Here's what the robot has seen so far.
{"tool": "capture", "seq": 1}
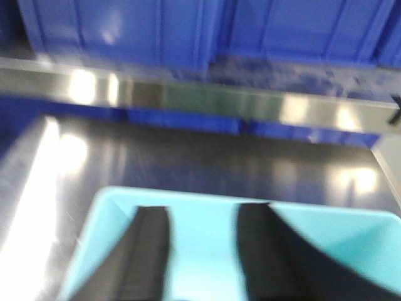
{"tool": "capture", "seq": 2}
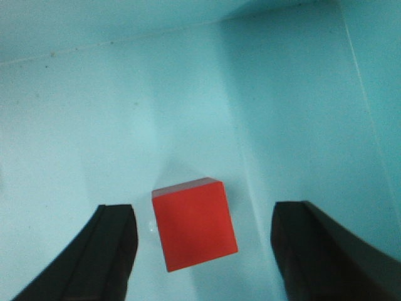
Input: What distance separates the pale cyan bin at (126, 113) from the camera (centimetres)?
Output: 18.4
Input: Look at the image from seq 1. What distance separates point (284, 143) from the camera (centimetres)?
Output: 55.8
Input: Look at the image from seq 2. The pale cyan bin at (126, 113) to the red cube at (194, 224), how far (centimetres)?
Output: 7.8
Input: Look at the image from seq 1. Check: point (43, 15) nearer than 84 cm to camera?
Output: Yes.
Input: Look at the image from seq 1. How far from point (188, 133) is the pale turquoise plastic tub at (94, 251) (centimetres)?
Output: 30.0
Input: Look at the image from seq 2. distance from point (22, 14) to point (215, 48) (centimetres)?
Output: 10.6
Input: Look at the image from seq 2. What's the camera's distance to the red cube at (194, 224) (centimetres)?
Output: 15.1
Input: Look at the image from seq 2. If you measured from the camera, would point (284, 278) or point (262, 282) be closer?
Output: point (284, 278)
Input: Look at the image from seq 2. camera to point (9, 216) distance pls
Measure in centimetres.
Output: 17.1
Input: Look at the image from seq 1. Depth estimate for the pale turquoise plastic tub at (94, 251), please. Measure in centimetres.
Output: 28.7
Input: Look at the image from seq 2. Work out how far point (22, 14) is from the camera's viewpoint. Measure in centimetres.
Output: 13.7
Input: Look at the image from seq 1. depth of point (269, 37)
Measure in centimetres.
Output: 55.7
